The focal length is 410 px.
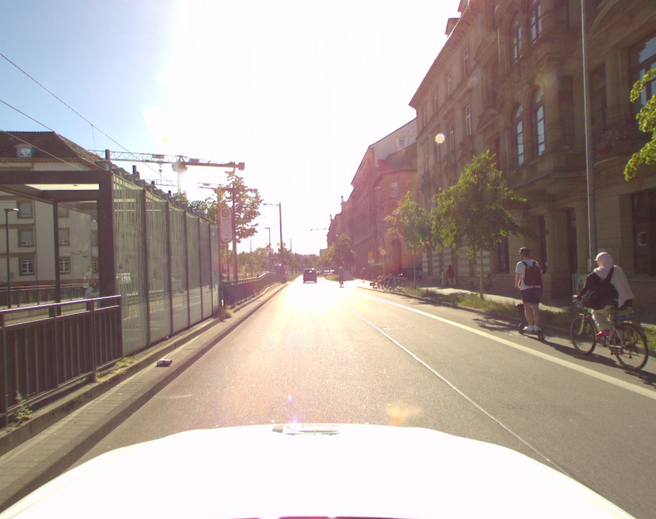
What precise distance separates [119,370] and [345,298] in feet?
56.5

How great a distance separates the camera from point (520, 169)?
17490 millimetres

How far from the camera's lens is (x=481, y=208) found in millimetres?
15959

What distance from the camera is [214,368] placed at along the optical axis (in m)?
6.31

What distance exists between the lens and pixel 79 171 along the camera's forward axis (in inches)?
214

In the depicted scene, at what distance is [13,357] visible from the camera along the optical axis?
3309 millimetres

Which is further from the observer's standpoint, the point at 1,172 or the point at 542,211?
the point at 542,211

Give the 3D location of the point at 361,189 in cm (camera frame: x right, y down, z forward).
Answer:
(602, -1280, 7669)

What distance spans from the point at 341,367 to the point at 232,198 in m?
13.3

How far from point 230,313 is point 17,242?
43898 mm

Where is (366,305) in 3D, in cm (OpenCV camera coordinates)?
(163, 200, 1799)

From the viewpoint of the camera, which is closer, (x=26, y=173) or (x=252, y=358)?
(x=26, y=173)

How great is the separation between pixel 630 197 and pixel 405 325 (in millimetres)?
8453

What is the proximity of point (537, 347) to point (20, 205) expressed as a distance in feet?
172

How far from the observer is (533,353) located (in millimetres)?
7710

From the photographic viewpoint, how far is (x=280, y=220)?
1962 inches

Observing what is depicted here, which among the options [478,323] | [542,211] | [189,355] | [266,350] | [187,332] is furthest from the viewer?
[542,211]

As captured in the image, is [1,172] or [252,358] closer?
[1,172]

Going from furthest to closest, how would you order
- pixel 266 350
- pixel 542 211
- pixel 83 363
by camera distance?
pixel 542 211, pixel 266 350, pixel 83 363

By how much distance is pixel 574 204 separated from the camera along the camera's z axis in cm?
1530

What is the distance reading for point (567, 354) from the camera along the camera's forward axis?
758 centimetres

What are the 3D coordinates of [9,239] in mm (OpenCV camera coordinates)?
(-35235, -2187, 42681)

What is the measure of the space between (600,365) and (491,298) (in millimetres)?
10157
